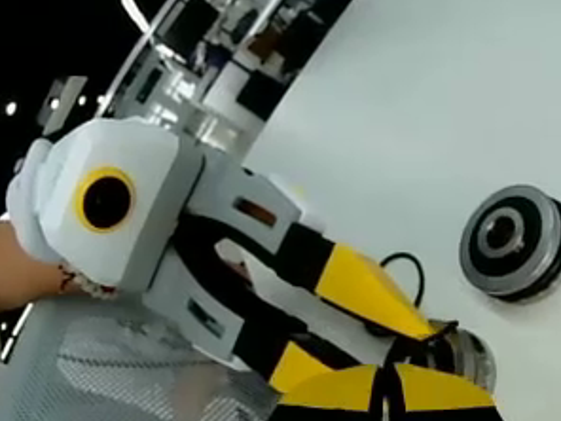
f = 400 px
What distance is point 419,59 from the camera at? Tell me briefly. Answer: Looking through the camera, point 419,59 is about 11.2 inches away.
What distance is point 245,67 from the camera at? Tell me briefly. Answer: Looking through the camera, point 245,67 is about 149.8 inches away.
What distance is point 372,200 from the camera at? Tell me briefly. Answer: Looking through the camera, point 372,200 is about 9.7 inches away.
